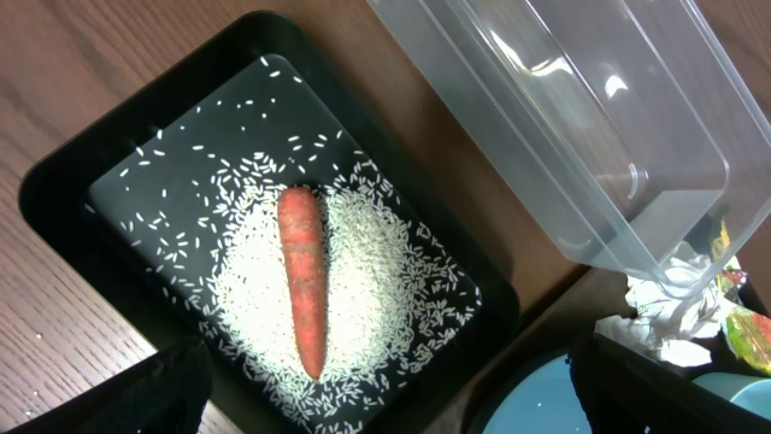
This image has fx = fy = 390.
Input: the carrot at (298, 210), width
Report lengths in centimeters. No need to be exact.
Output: about 2 centimeters
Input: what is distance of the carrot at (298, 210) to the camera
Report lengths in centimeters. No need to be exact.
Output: about 25 centimeters
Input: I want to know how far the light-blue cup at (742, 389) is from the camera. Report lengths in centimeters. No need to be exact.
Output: about 31 centimeters
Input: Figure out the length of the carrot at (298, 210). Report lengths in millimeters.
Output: about 129 millimeters
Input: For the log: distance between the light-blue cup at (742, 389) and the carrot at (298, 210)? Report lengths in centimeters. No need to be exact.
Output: about 37 centimeters
